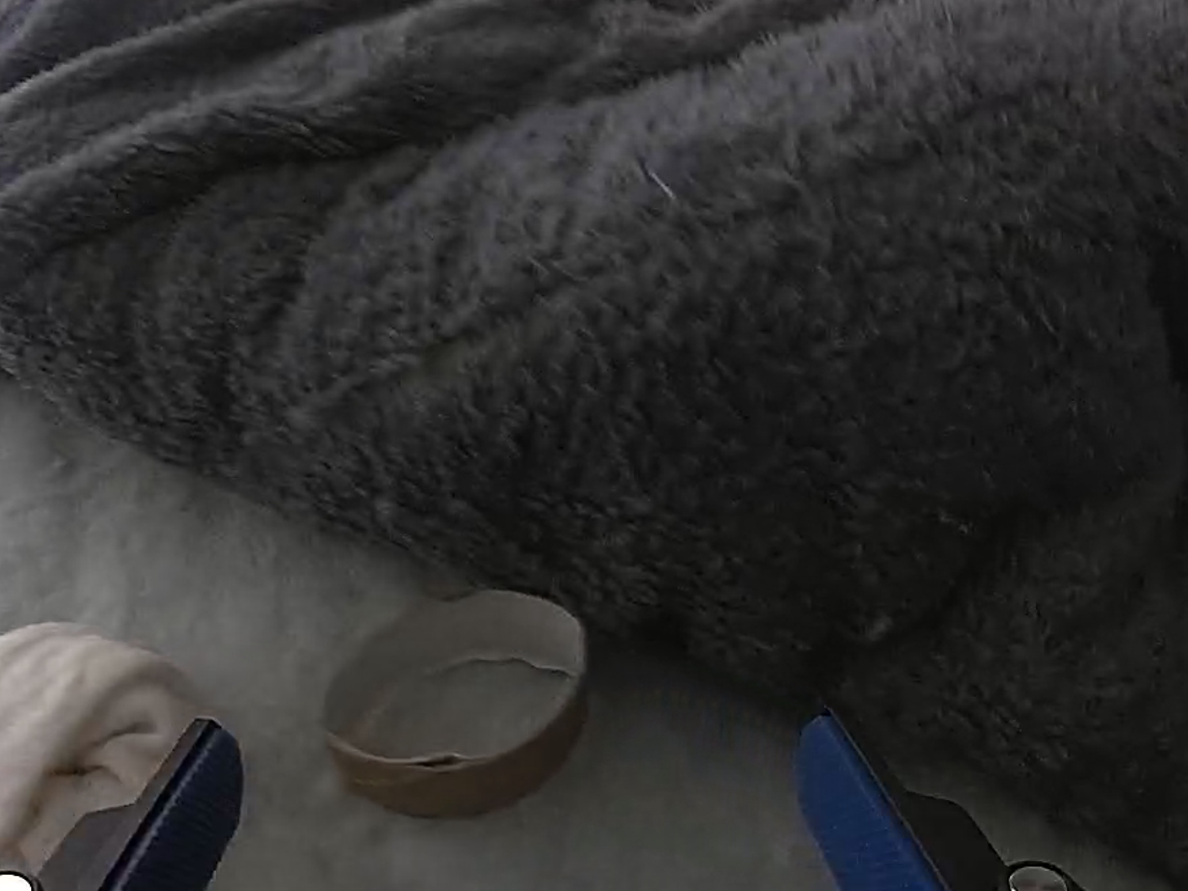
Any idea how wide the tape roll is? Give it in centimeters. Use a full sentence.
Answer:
The real width of the tape roll is roughly 5.3 cm.
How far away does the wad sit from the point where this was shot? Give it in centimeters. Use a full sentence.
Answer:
The wad sits 13.5 cm from the camera.
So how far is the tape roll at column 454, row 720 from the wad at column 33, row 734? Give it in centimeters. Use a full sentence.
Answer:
The wad lies at a distance from the tape roll of about 8.8 cm.
